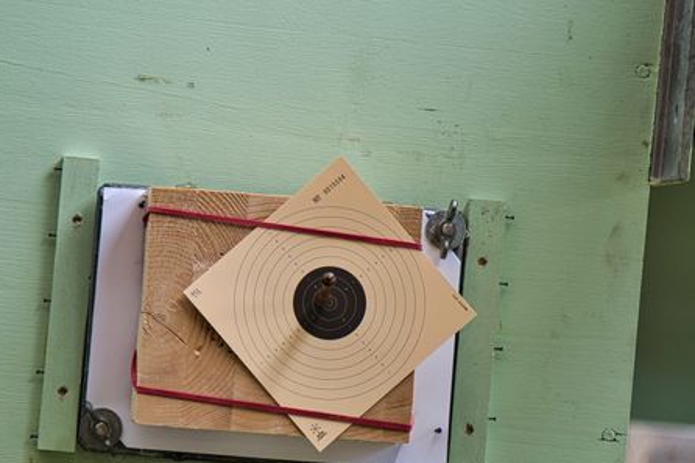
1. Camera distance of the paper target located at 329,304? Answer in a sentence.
Seen from the camera, the paper target located at 329,304 lies at a depth of 1.71 metres.
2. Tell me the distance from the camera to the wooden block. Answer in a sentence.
The distance between the camera and the wooden block comes out to 1.70 metres.
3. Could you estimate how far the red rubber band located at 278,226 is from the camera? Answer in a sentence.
The distance between the camera and the red rubber band located at 278,226 comes out to 1.71 metres.
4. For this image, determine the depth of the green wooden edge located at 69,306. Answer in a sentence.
The green wooden edge located at 69,306 sits 1.73 metres from the camera.
